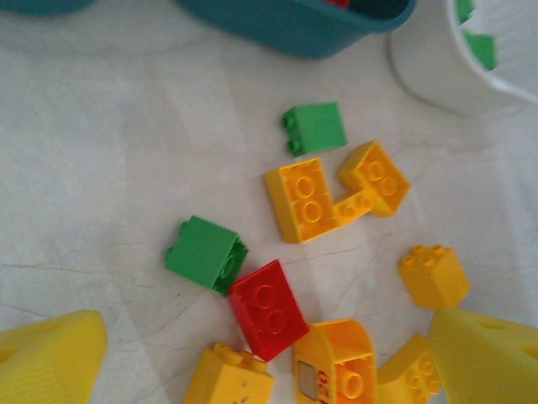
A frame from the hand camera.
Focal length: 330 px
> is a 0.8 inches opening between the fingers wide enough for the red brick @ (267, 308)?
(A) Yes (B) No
B
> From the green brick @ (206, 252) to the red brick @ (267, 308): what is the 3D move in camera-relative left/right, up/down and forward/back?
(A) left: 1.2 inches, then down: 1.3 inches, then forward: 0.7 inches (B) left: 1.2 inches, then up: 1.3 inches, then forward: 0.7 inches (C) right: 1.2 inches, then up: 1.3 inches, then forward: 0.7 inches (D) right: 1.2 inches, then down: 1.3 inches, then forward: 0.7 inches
D
